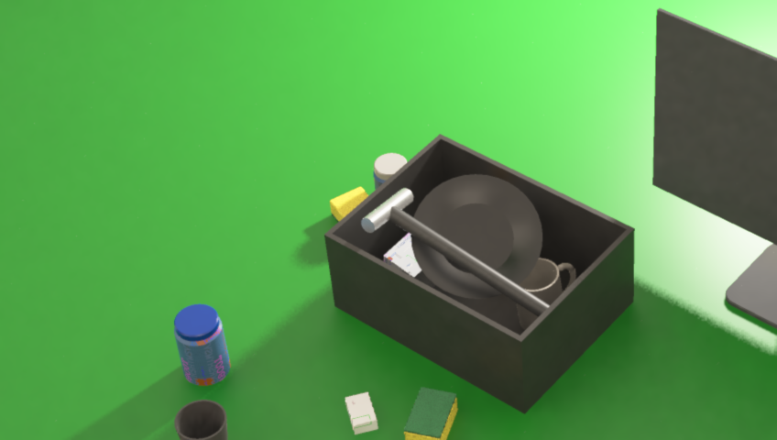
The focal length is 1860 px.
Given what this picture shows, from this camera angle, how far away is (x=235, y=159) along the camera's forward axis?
343.2cm

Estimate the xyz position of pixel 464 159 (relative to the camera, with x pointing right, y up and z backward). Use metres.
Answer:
(0.128, 0.103, -3.160)

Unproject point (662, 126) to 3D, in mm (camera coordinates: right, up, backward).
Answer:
(447, 154, -3050)

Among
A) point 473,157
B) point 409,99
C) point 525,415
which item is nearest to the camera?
point 525,415

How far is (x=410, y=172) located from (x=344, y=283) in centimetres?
22.4

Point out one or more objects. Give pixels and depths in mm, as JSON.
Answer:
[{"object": "jar", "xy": [202, 345], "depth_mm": 2964}, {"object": "box", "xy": [361, 412], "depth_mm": 2939}]

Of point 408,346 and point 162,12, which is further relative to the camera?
point 162,12

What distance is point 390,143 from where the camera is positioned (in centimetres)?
342.8

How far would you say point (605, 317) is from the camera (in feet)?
9.941

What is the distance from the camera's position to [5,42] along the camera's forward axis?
3.742 metres

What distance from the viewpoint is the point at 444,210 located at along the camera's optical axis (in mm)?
3052

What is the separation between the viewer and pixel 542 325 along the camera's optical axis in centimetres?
285.9

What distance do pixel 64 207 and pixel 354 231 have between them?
2.002ft

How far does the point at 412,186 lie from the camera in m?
3.163

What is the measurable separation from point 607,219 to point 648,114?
19.29 inches

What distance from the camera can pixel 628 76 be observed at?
351.0cm

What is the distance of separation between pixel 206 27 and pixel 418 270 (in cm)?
91.5

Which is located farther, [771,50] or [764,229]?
[771,50]
